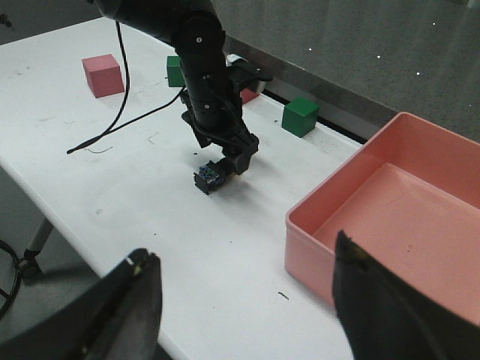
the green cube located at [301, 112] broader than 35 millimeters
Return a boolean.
true
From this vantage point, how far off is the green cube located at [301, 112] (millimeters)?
669 millimeters
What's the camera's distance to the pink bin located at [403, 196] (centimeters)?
58.6 centimeters
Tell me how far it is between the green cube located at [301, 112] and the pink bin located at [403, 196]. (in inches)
8.8 inches
